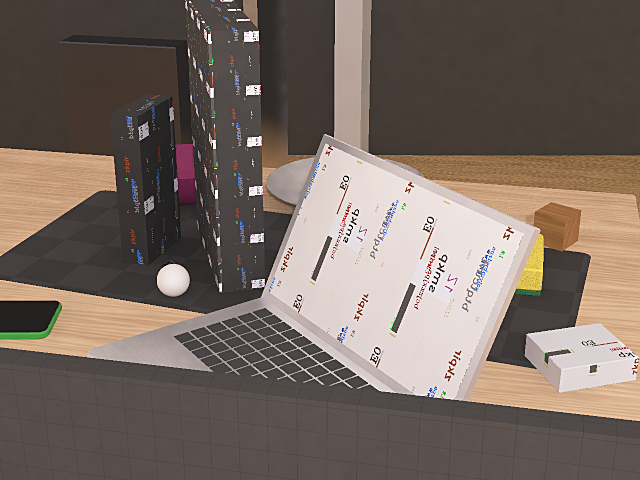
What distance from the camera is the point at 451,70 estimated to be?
3.84m

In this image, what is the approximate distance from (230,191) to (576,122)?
9.952 ft

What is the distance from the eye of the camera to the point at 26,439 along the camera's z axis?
72.3cm

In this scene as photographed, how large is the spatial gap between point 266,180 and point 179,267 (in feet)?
1.09

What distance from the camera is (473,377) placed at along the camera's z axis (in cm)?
89.0

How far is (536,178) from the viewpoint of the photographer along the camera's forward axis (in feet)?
12.27

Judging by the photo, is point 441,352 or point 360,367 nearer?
point 441,352

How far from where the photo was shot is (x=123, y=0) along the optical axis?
12.281 feet

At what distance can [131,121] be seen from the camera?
1.17 m

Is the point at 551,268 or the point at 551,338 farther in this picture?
the point at 551,268

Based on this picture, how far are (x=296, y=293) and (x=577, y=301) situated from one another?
32.4 centimetres

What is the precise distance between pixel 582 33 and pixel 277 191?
267.6 cm

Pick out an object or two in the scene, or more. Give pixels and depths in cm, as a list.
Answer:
- bulb (173, 279): 114.0 cm

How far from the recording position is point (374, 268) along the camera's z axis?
1008mm

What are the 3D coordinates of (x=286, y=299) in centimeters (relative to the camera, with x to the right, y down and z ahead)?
(-3.6, 6.5, 110.1)

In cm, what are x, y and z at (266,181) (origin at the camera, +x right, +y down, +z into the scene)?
(-7.6, -8.4, 144.6)

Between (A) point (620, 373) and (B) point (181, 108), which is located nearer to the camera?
(A) point (620, 373)

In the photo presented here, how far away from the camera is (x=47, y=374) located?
0.70 meters
